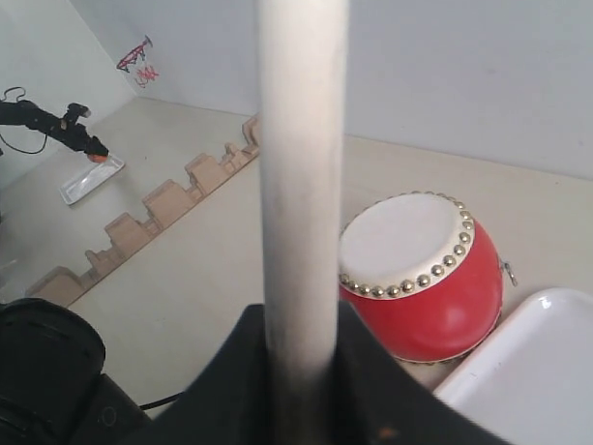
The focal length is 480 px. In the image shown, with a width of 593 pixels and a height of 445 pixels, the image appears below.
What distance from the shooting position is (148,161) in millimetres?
1205

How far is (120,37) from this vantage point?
1463mm

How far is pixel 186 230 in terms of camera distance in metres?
0.825

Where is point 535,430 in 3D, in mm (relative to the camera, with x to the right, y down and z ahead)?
(166, 144, 342)

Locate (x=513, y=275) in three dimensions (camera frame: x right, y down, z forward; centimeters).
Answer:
(18.2, 4.4, 40.7)

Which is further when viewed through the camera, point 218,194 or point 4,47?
point 4,47

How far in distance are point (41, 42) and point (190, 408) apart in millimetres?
1848

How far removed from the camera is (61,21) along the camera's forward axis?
62.75 inches

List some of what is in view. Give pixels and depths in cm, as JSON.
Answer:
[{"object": "red drum", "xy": [417, 273], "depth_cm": 35.7}, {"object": "tray", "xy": [534, 380], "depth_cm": 36.7}, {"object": "small white dish", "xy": [88, 177], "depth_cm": 133.1}]

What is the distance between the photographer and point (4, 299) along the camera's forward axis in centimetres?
96.6

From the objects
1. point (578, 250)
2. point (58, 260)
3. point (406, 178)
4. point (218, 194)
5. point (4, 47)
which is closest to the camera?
point (578, 250)

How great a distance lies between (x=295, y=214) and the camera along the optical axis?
0.075 metres

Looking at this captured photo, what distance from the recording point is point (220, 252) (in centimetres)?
71.8

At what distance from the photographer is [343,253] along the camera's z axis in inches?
15.97

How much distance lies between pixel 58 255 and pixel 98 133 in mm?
813

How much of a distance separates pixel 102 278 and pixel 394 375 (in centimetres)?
83.5

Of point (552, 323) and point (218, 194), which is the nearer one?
point (552, 323)

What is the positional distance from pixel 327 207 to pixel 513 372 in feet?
1.193
